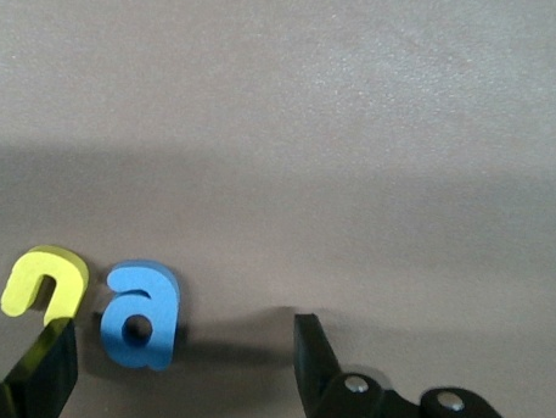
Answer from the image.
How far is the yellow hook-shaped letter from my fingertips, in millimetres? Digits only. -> 51
